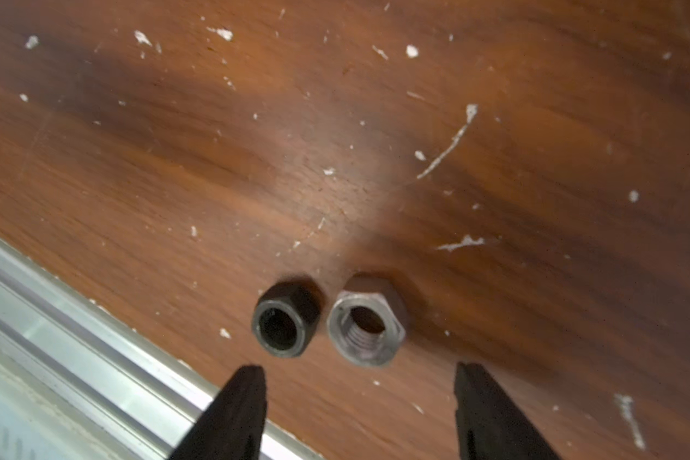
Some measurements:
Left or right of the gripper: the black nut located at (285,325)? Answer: left
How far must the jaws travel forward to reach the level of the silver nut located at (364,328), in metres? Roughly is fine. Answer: 0.03
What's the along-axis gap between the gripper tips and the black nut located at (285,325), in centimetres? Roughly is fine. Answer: 4
